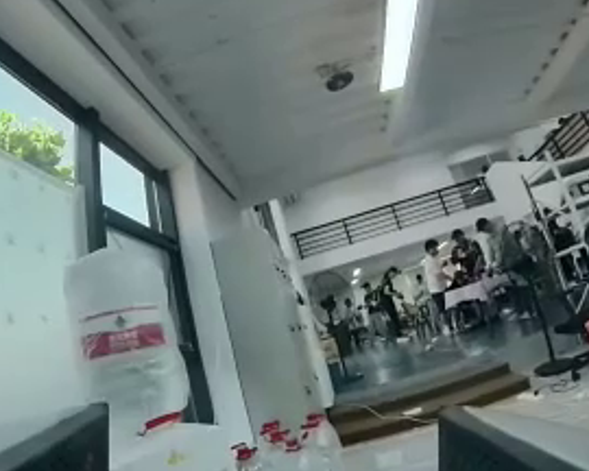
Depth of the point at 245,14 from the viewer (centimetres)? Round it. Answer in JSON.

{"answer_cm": 188}

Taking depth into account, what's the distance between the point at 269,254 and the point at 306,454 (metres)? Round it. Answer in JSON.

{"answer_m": 1.40}

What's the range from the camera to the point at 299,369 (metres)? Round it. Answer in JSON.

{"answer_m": 2.20}

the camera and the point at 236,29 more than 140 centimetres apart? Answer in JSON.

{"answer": true}

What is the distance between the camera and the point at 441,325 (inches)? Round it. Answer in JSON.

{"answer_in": 170}

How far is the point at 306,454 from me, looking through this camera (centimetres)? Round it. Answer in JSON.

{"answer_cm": 144}

